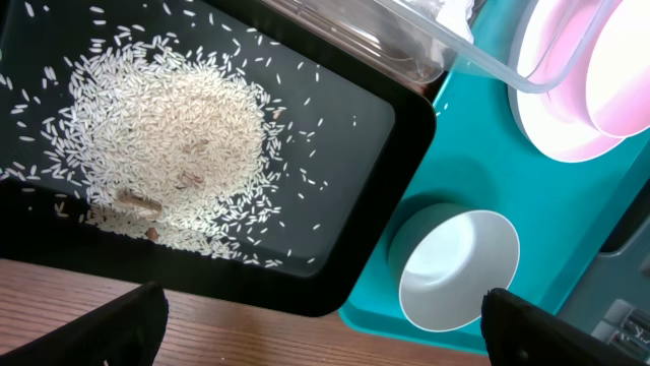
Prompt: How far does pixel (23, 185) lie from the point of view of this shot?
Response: Around 8.2 inches.

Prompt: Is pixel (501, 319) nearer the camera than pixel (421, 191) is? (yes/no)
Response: Yes.

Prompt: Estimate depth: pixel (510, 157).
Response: Around 12.5 inches.

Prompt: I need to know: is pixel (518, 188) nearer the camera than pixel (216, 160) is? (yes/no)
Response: No.

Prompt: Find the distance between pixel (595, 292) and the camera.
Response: Around 14.9 inches.

